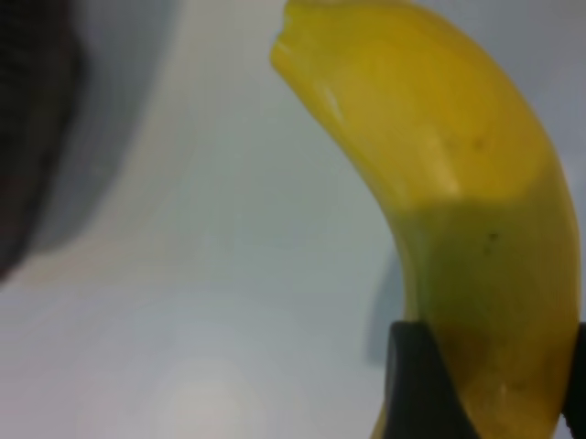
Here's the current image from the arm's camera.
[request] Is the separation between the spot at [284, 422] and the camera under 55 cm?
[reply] yes
